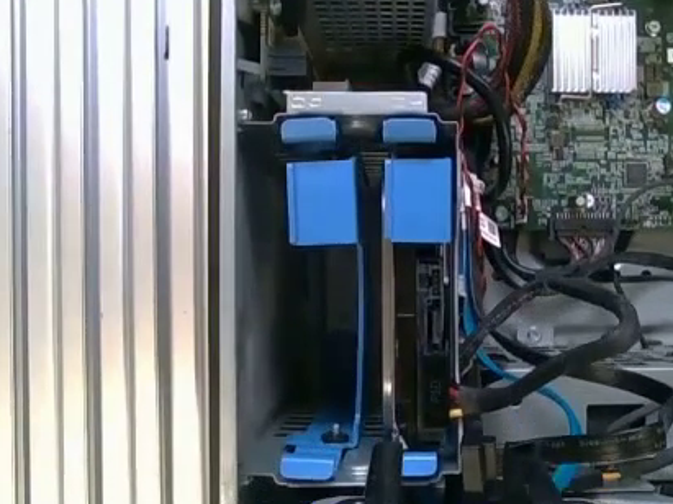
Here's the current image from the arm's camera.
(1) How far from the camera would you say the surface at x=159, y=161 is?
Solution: 37.4 cm
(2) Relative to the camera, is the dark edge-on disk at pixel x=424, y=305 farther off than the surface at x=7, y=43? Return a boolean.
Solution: False
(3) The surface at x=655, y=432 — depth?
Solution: 16.3 cm
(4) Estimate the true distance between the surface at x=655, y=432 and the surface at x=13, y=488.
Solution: 33.6 cm
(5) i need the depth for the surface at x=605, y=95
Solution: 33.0 cm
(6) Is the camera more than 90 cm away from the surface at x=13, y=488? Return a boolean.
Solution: False
